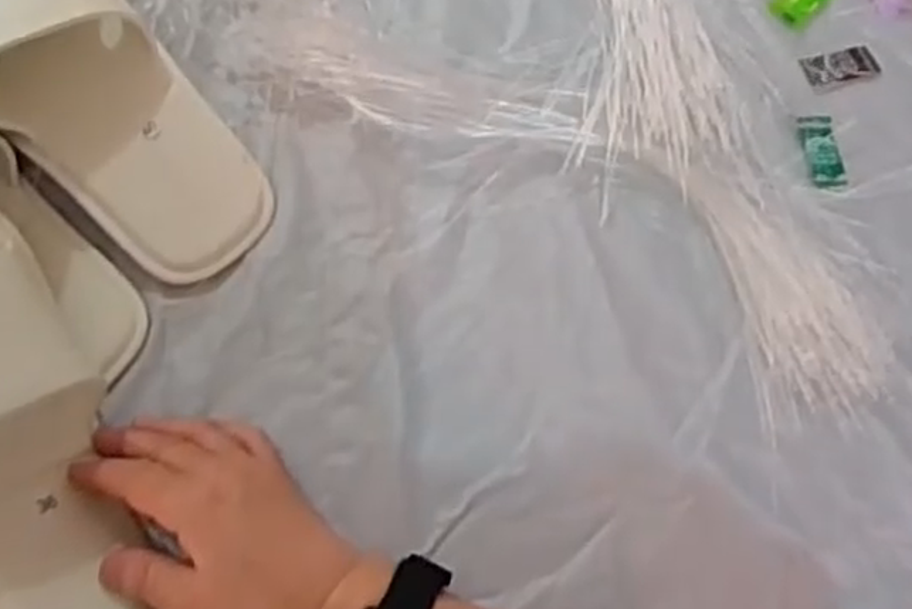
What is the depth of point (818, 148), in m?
0.583
